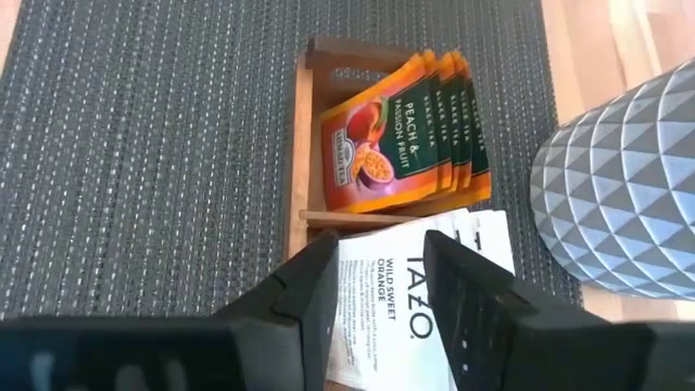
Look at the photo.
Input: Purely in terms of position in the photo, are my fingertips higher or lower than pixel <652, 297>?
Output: Higher.
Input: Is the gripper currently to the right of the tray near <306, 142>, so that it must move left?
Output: Yes.
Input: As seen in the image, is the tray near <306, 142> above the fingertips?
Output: Yes.
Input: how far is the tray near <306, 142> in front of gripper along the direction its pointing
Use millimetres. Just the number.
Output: 68
